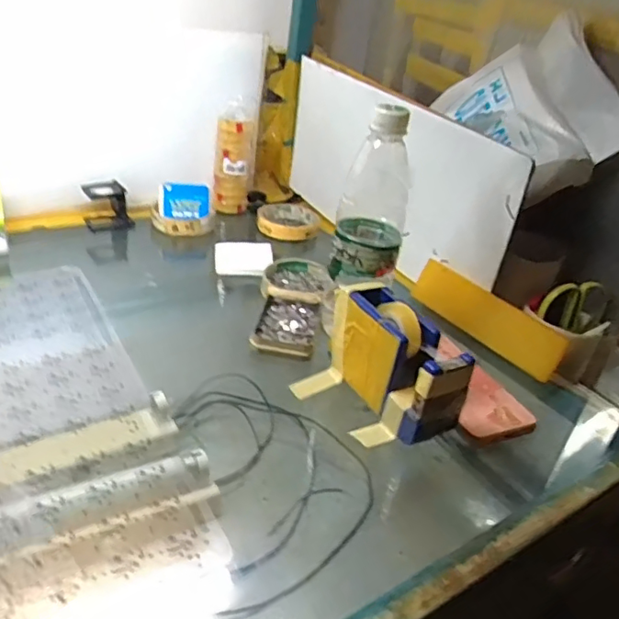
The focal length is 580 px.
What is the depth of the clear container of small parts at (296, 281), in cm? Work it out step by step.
Endpoints: (262, 275), (333, 285)
True size ≈ 8.1 cm
Size in pixels = sqrt((333 - 262)^2 + (285 - 275)^2) = 72 px
Distance from the camera = focal length * true size / size in pixels = 580 * 8.1 / 72 = 65.2 cm
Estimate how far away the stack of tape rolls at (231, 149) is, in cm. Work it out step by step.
Endpoints: (238, 99), (229, 214)
True size ≈ 16.6 cm
Size in pixels = sqrt((238 - 229)^2 + (214 - 99)^2) = 115 px
Distance from the camera = focal length * true size / size in pixels = 580 * 16.6 / 115 = 83.7 cm
